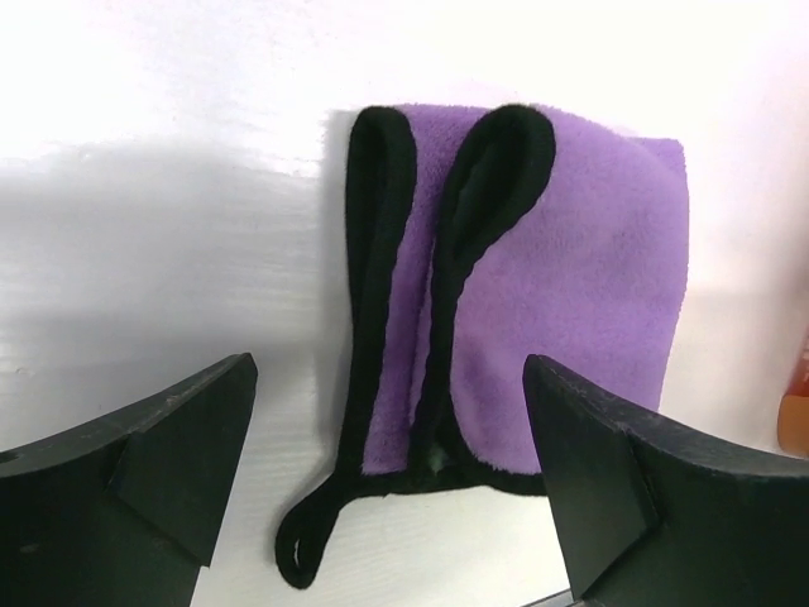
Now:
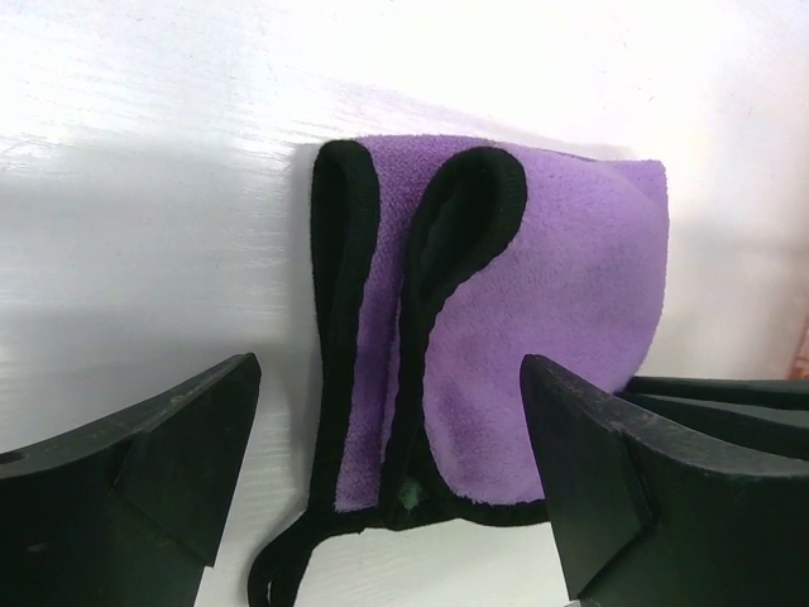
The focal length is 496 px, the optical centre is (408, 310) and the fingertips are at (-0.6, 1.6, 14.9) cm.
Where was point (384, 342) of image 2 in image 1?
[414, 308]
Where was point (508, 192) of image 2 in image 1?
[537, 146]
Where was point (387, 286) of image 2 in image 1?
[419, 250]
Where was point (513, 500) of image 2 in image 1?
[532, 470]
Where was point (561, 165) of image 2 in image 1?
[587, 125]
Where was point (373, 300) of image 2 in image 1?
[405, 264]
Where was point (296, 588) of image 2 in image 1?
[322, 549]
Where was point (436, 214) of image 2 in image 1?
[467, 176]
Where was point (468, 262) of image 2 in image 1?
[497, 221]
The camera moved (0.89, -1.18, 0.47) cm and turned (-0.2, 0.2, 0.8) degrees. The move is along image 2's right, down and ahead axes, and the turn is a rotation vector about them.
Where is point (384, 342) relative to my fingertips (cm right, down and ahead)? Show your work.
In image 1: (414, 308)
Lens distortion: small
With the camera's turn undone = (414, 308) rotated by (0.2, -0.2, -0.8) degrees = (412, 306)
Shift in y = 306 - 342 = -36 px
Pixels from centre = 306 - 310 = -4 px
Depth = (focal length × move down - pixels from centre × move ahead) / shift = (496 × (-1.18) - (-4) × 0.47) / (-36) = (-585.28 - (-1.88)) / (-36) = -583.4 / (-36) = 16.2 cm
Right of the camera = (x - centre x) × depth / focal length = (384 - 408) × 16.2 / 496 = -0.8 cm
Down from the camera = (y - centre y) × depth / focal length = (342 - 310) × 16.2 / 496 = 1.0 cm
Offset = (right, down, depth) - fingertips = (-0.8, 1.0, 16.2) - (-0.6, 1.6, 14.9) = (-0.2, -0.6, 1.3) cm
Would closing now pinch that exact spot? maybe
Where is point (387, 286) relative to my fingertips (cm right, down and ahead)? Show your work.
In image 1: (419, 250)
Lens distortion: small
With the camera's turn undone = (419, 250) rotated by (0.2, -0.2, -0.8) degrees = (416, 248)
Shift in y = 248 - 286 = -38 px
Pixels from centre = 248 - 310 = -62 px
Depth = (focal length × move down - pixels from centre × move ahead) / shift = (496 × (-1.18) - (-62) × 0.47) / (-38) = (-585.28 - (-29.14)) / (-38) = -556.14 / (-38) = 14.6 cm
Right of the camera = (x - centre x) × depth / focal length = (387 - 408) × 14.6 / 496 = -0.6 cm
Down from the camera = (y - centre y) × depth / focal length = (286 - 310) × 14.6 / 496 = -0.7 cm
Offset = (right, down, depth) - fingertips = (-0.6, -0.7, 14.6) - (-0.6, 1.6, 14.9) = (0.0, -2.3, -0.3) cm
Would closing now pinch that exact spot? no
